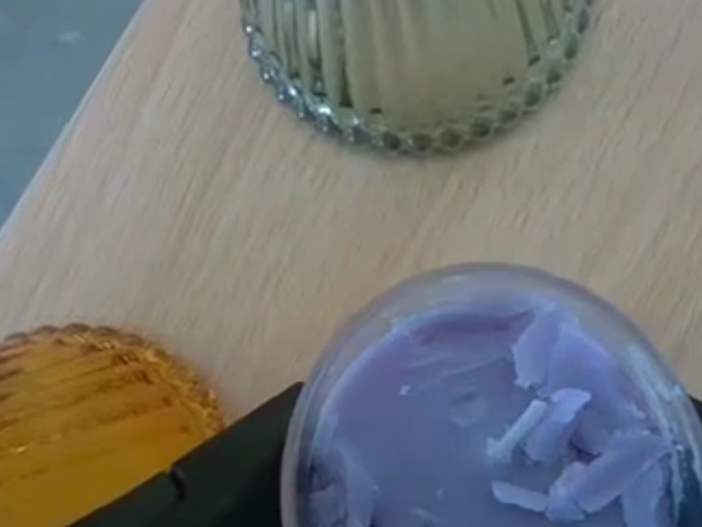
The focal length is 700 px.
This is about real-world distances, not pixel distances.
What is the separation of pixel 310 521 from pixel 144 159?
0.091m

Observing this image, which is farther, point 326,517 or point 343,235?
point 343,235

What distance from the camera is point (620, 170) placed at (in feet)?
0.426

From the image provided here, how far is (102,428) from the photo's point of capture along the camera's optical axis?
0.379ft

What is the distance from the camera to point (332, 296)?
0.136m

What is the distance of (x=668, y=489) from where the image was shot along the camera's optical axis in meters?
0.080

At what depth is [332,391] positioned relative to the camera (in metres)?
0.091

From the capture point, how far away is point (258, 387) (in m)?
0.136

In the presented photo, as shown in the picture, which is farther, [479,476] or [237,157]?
[237,157]

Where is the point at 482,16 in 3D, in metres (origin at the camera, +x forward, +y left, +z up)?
(0.117, -0.022, 0.041)

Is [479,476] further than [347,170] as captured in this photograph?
No

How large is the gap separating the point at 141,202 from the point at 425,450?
0.290 feet

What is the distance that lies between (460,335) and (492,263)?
0.045 m

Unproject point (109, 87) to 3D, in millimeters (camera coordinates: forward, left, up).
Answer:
(156, 51, 37)

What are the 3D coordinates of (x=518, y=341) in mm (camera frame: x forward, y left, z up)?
(86, -21, -10)

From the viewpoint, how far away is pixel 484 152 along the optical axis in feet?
0.445

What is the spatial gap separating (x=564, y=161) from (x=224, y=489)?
9.1 cm

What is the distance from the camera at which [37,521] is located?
0.100 meters

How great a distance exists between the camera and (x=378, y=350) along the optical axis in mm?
90

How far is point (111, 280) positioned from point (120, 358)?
0.023 meters
